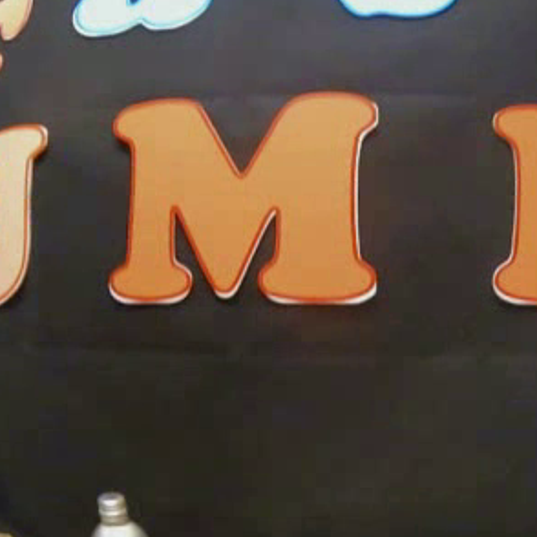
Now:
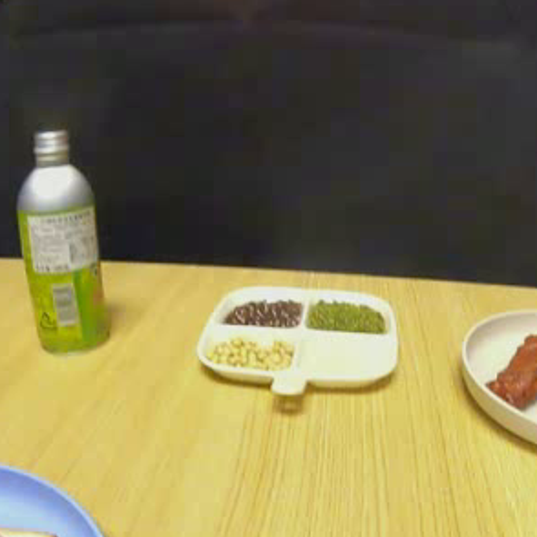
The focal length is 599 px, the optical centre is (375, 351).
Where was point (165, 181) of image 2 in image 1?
[190, 489]
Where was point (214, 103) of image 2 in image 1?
[222, 420]
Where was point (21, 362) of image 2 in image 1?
out of view
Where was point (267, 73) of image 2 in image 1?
[265, 395]
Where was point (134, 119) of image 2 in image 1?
[154, 434]
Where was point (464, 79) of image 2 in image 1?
[432, 388]
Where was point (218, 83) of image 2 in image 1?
[223, 403]
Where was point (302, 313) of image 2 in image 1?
out of view
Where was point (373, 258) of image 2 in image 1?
out of view
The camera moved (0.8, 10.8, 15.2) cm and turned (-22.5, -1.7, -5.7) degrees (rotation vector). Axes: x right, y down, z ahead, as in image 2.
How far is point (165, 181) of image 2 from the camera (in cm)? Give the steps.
Same point in image 1: (190, 489)
Lens distortion: too large to triangulate
Depth ≈ 68.2 cm
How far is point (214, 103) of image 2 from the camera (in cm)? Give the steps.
Same point in image 1: (222, 420)
Lens distortion: too large to triangulate
Depth ≈ 62.6 cm
